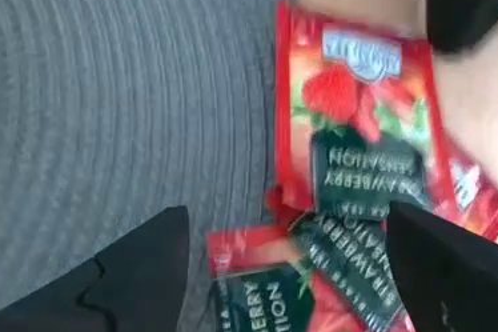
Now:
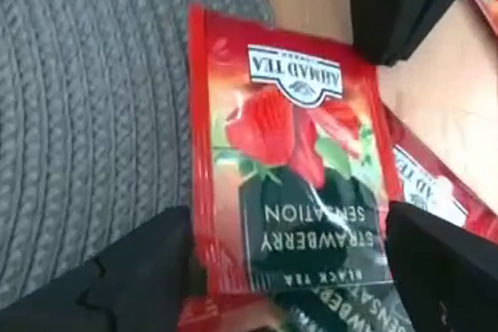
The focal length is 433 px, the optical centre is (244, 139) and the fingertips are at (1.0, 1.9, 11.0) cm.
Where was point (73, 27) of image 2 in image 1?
[137, 26]
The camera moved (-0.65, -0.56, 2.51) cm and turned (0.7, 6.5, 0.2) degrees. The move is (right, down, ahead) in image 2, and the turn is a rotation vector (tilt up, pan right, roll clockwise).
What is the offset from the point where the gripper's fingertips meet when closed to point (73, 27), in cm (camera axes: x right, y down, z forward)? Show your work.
In image 1: (137, 26)
Lens distortion: small
Corrected for the turn = (137, 26) rotated by (-0.7, -6.5, -0.2) degrees = (83, 28)
Shift in x = 83 - 73 = 10 px
Pixels from centre = 83 - 244 = -161 px
Depth = (focal length × move right - pixels from centre × move ahead) / shift = (433 × (-0.65) - (-161) × 2.51) / 10 = (-281.45 - (-404.11)) / 10 = 122.66 / 10 = 12.3 cm
Right of the camera = (x - centre x) × depth / focal length = (73 - 244) × 12.3 / 433 = -4.9 cm
Down from the camera = (y - centre y) × depth / focal length = (27 - 139) × 12.3 / 433 = -3.2 cm
Offset = (right, down, depth) - fingertips = (-4.9, -3.2, 12.3) - (1.0, 1.9, 11.0) = (-5.9, -5.1, 1.3) cm
Is that point where the fingertips would close? no
